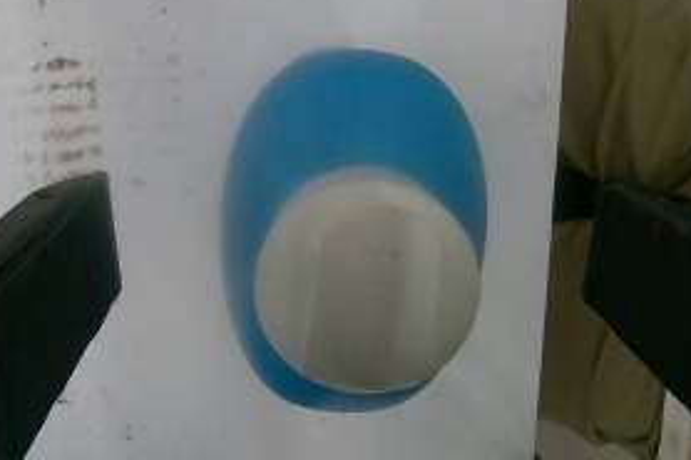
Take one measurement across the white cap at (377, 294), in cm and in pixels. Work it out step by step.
True size ≈ 3.1 cm
Edge pixels: (281, 209), (449, 358)
Size in pixels = √((449 − 281)² + (358 − 209)²) = 225 px
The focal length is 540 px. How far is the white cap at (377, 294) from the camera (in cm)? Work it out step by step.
Depth = focal length × true size ÷ size in pixels = 540 × 3.1 ÷ 225 = 7.4 cm
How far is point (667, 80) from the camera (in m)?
0.350
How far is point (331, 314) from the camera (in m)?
0.072
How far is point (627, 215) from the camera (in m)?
0.085
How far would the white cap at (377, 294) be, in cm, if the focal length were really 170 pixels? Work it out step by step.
Depth = focal length × true size ÷ size in pixels = 170 × 3.1 ÷ 225 = 2.3 cm
